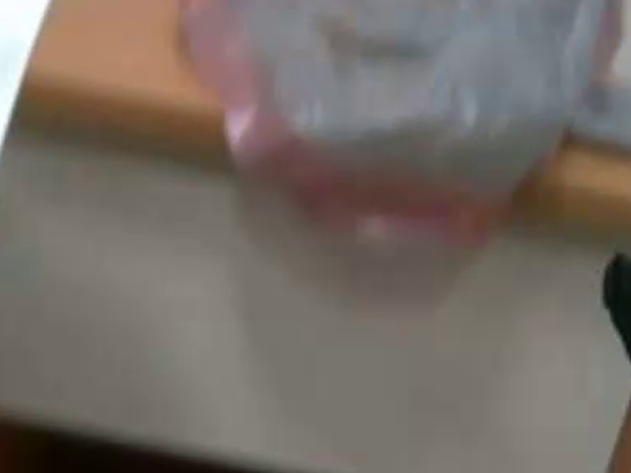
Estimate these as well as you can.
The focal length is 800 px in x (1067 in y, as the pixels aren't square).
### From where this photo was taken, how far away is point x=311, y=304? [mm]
409 mm.

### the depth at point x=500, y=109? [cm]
33.4 cm.

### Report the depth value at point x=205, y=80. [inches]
15.0 in.

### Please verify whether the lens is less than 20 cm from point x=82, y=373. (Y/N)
N.

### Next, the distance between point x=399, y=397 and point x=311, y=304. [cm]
6.3 cm.

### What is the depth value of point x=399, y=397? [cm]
43.0 cm.

